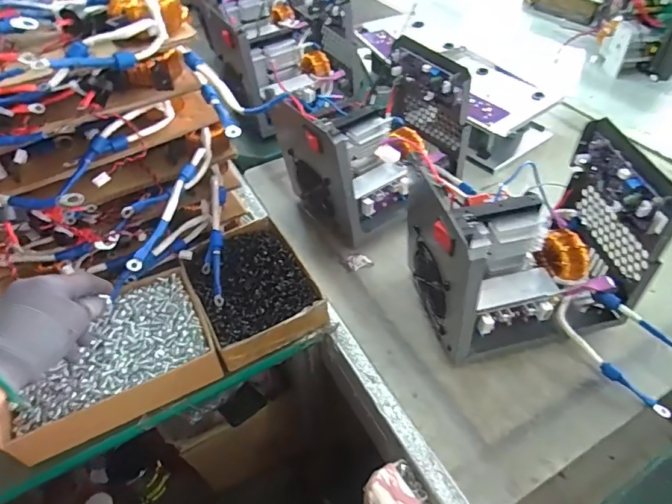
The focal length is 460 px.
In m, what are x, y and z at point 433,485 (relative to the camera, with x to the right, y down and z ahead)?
(0.090, 0.215, 0.424)

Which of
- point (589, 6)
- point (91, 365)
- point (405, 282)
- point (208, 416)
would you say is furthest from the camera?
point (589, 6)

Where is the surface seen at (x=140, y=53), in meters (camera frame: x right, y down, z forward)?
(-0.180, -0.182, 0.420)

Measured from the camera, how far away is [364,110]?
0.632 meters

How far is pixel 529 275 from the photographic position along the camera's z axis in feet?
1.685

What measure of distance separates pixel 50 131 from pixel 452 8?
1376mm

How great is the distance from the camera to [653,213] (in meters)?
0.413

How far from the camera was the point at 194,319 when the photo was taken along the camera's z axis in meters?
0.518

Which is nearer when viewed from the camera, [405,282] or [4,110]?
[4,110]

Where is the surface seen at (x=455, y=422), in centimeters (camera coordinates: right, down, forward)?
(12.1, 17.4, 46.6)

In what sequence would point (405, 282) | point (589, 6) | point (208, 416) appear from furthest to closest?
point (589, 6)
point (208, 416)
point (405, 282)

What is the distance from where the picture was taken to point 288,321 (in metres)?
0.505

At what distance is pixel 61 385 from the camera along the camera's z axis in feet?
1.545

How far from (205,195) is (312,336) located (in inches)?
8.74

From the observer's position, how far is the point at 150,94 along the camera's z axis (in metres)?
0.476

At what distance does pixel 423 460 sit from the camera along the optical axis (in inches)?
17.25

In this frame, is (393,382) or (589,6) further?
(589,6)

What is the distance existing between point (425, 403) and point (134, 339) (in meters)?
0.326

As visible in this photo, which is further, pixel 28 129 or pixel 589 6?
pixel 589 6

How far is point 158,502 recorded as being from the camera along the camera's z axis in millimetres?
1042

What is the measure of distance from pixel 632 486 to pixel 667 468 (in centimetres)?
3.6

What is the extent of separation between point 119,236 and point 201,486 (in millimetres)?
730

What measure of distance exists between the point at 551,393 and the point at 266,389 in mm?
601
